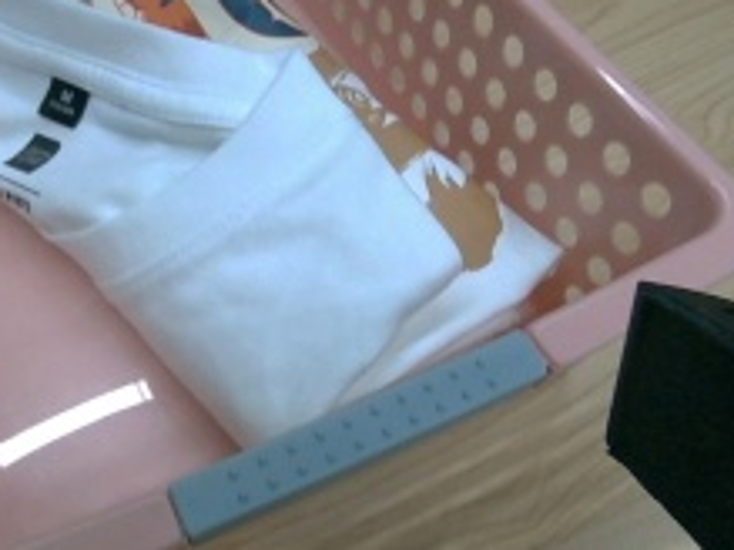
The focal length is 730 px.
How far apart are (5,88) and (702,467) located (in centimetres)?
23.4

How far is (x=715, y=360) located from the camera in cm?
8.7

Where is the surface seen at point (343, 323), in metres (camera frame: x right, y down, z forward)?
(-0.007, 0.013, 0.189)

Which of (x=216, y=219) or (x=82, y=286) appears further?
(x=82, y=286)

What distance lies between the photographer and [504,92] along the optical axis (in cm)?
23.2

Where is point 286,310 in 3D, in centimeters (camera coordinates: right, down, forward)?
(-2.2, 0.9, 19.1)

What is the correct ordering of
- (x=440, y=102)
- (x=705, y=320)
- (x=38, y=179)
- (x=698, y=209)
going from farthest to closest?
(x=440, y=102) > (x=38, y=179) > (x=698, y=209) > (x=705, y=320)

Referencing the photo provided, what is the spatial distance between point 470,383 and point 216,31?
0.470 feet

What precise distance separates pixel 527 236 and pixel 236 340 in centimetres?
9.0

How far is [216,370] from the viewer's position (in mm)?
194

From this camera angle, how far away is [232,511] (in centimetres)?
12.7

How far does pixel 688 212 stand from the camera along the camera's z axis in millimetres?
191

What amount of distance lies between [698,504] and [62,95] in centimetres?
21.8

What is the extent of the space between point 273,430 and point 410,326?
4.5 centimetres

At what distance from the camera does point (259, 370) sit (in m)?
0.189

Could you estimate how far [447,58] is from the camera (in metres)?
0.251

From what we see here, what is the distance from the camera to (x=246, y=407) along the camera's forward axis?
0.626 feet

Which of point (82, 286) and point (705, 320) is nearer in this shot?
point (705, 320)

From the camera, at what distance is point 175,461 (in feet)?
0.690

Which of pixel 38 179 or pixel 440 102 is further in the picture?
pixel 440 102

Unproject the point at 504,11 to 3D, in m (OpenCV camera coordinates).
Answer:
(0.038, -0.075, 0.221)

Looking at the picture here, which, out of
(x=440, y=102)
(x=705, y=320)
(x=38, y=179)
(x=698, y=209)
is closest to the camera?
(x=705, y=320)

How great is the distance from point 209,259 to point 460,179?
79mm
